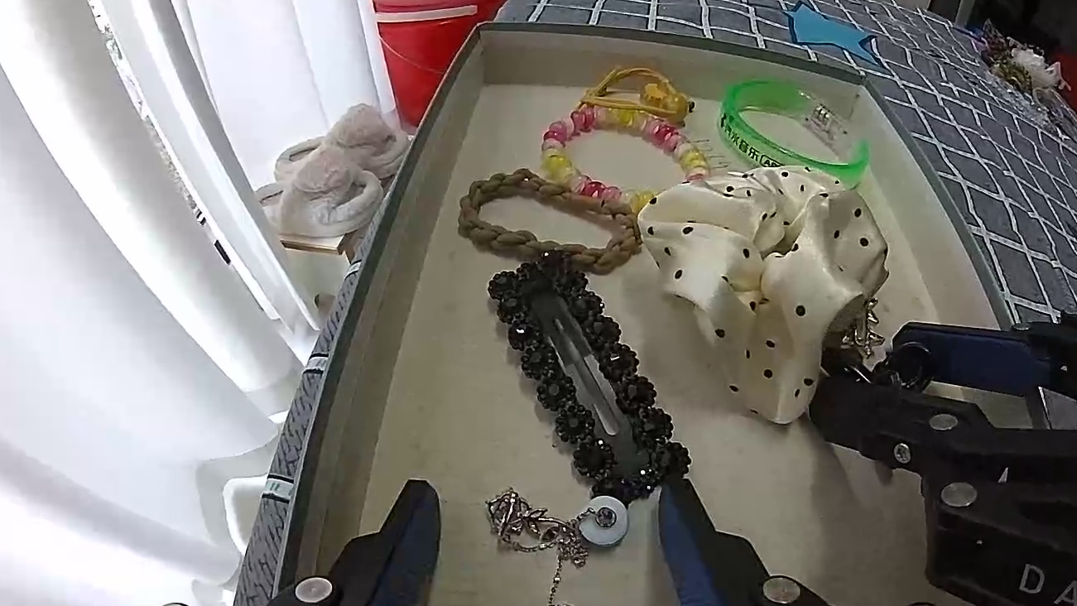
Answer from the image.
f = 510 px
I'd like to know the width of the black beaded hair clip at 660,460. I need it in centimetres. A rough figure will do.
roughly 3 cm
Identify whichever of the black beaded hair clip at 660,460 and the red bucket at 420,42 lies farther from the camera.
I'd go with the red bucket.
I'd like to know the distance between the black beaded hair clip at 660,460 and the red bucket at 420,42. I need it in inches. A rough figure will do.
Just about 43 in.
